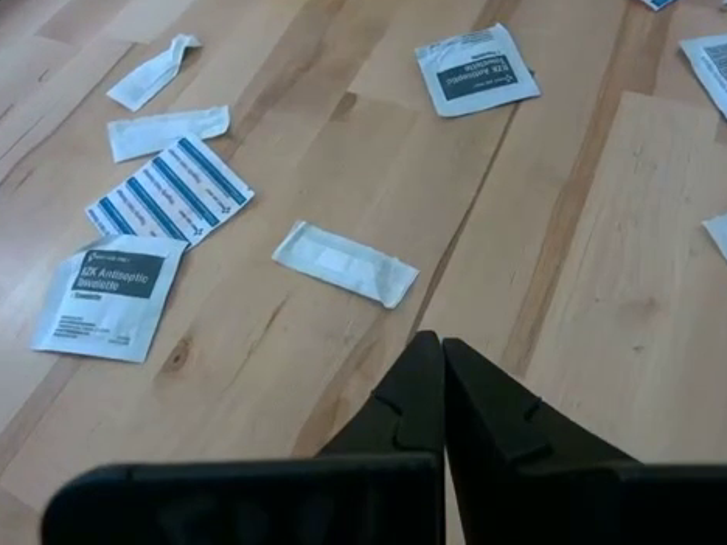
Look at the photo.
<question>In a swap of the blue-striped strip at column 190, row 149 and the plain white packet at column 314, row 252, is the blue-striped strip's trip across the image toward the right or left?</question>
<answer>Right</answer>
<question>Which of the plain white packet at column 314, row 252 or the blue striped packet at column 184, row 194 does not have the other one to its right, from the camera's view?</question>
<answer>The plain white packet</answer>
